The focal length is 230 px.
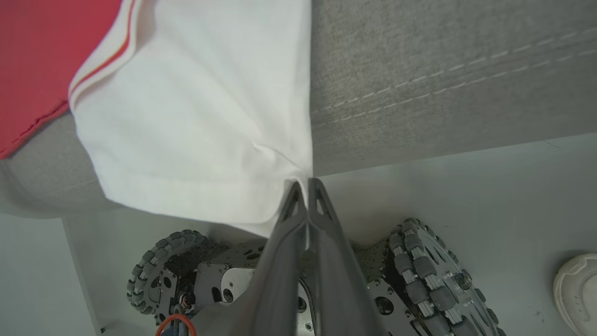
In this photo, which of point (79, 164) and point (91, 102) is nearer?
point (91, 102)

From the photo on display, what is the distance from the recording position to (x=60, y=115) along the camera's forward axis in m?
0.16

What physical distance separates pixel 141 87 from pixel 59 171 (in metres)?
0.19

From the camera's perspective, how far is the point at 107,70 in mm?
122

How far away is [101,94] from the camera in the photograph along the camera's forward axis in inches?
5.21

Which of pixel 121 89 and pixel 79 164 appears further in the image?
pixel 79 164

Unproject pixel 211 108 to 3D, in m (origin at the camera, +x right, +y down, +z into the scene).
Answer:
(-0.043, -0.030, 0.116)

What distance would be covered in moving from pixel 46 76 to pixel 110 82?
0.06m

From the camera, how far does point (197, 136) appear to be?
126 millimetres

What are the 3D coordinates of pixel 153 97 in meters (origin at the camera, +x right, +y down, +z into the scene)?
(-0.077, -0.038, 0.123)

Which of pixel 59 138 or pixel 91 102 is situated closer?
pixel 91 102

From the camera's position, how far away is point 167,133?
0.13 metres

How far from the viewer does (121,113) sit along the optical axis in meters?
0.14

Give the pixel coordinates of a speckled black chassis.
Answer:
[211,257]

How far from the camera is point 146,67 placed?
11.6cm

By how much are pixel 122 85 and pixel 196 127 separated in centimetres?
5.0

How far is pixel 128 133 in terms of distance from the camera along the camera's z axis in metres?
0.14

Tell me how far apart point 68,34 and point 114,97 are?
4.0 cm
